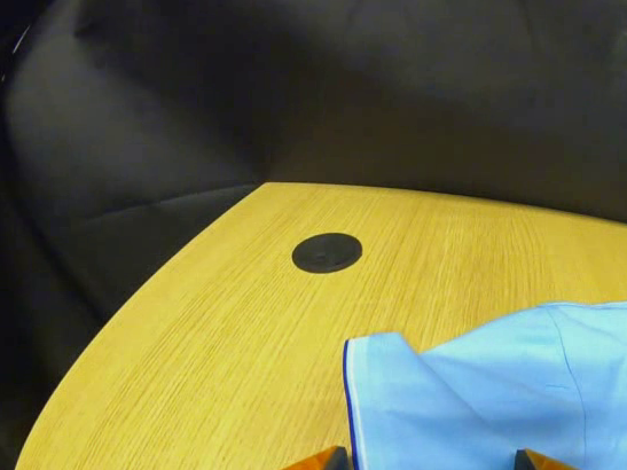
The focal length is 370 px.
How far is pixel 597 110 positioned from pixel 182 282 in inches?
13.91

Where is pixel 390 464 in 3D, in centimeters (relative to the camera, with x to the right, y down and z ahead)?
(2.2, 9.2, 10.5)

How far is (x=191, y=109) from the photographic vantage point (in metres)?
0.363

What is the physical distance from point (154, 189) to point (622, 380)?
1.583 feet

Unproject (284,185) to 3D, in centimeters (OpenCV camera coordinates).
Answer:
(-3.2, -6.0, 39.1)

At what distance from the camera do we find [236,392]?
164 millimetres

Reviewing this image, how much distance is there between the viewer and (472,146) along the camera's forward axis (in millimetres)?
284

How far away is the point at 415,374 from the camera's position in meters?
0.138

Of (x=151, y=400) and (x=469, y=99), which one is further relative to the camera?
(x=469, y=99)

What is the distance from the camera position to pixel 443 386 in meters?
0.132

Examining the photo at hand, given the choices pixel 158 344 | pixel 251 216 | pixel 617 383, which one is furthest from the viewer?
pixel 251 216

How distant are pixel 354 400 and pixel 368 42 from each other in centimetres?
29.6

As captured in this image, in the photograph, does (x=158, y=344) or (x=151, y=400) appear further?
(x=158, y=344)

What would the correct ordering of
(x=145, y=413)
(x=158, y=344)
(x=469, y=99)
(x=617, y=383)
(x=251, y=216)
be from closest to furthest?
(x=617, y=383) → (x=145, y=413) → (x=158, y=344) → (x=469, y=99) → (x=251, y=216)

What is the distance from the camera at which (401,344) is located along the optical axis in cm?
15.5

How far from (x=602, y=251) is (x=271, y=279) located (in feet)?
0.807

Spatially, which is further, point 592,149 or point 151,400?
point 592,149

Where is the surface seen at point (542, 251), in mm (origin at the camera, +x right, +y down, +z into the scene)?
(161, 8, 224)

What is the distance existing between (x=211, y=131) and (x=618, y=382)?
41.6 centimetres

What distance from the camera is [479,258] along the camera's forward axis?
0.747 feet

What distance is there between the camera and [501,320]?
16.6 centimetres

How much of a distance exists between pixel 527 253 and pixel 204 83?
14.00 inches

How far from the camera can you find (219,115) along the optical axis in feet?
1.178
